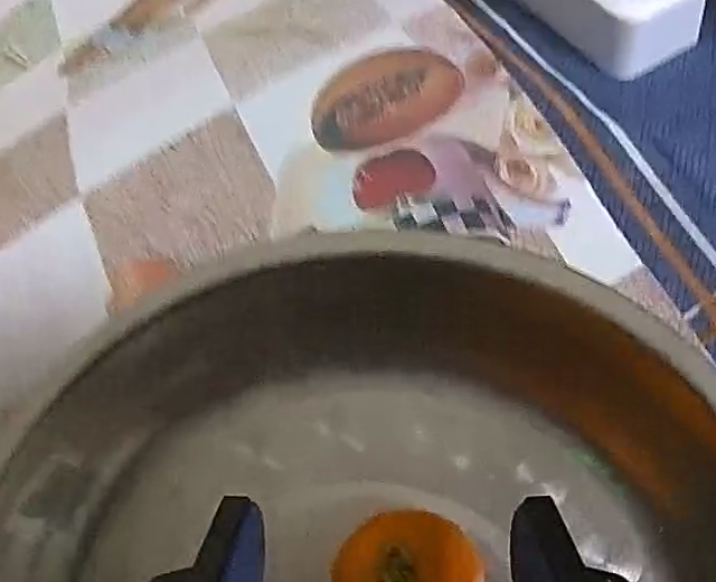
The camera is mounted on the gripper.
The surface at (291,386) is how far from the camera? 195 millimeters
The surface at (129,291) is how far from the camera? 223 millimeters
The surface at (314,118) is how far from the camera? 229 millimeters
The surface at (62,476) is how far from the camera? 185 millimeters
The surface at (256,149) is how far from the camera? 230 millimeters
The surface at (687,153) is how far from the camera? 195 millimeters
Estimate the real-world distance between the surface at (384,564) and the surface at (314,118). 148 millimeters
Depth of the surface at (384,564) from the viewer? 142 millimeters
